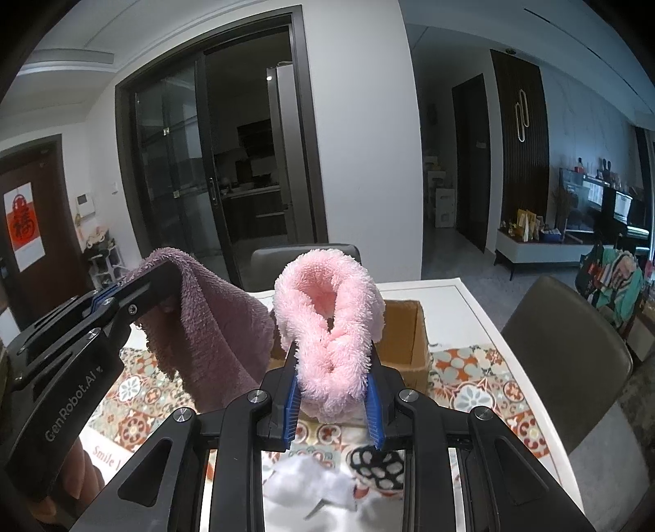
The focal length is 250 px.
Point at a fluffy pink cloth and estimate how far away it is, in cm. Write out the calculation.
Location: (324, 285)
Opposite edges: (281, 344), (383, 323)
Span in the image = sqrt((383 - 281)^2 + (344 - 323)^2) = 104 px
Physical span ≈ 4.9 cm
Distance = focal length * physical span / span in the image = 250 * 4.9 / 104 = 11.8 cm
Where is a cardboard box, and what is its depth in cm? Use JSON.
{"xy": [403, 350], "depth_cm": 41.6}
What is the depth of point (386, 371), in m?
0.097
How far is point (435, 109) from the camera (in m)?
2.759
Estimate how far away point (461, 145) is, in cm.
261.6
